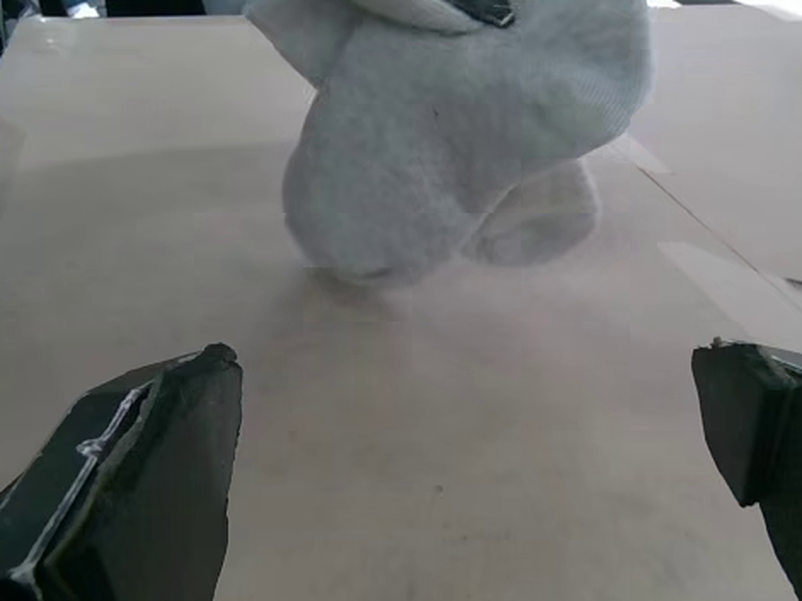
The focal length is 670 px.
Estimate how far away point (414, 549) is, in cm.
19.3
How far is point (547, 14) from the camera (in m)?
0.198
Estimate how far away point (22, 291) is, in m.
0.275
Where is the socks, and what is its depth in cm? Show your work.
Location: (446, 142)
Opposite edges: (307, 118), (652, 74)
Apparent size = sqrt((652 - 307)^2 + (118 - 74)^2) = 348 px
Physical size ≈ 11.1 cm
Distance = focal length * physical size / apparent size = 670 * 11.1 / 348 = 21.4 cm
